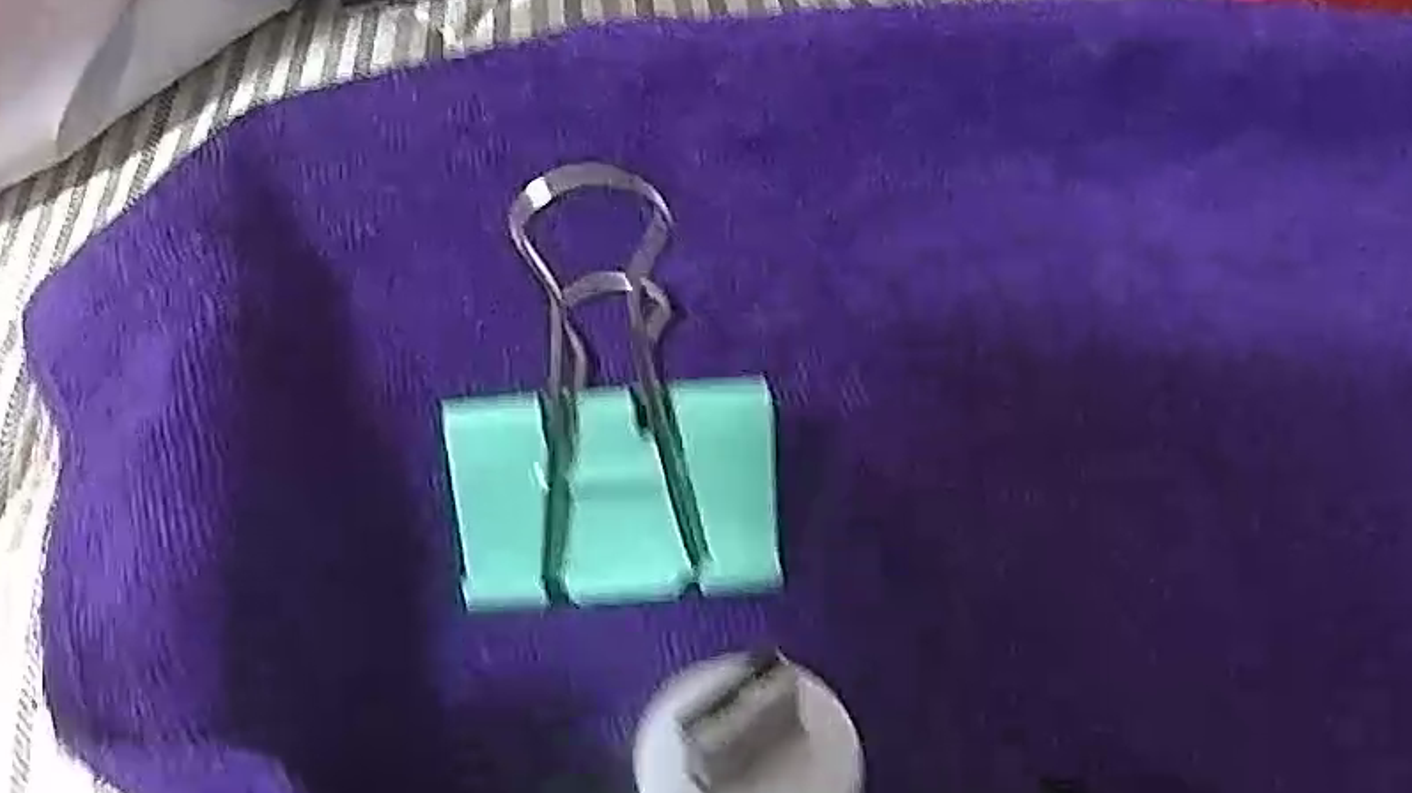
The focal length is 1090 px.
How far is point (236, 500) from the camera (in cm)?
11.3
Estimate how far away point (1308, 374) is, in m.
0.168
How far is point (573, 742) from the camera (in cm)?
13.0
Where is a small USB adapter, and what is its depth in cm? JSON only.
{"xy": [744, 717], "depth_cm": 10.4}
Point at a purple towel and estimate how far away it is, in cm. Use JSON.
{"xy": [1179, 400], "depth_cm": 16.3}
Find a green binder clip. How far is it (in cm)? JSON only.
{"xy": [622, 492], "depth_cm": 13.4}
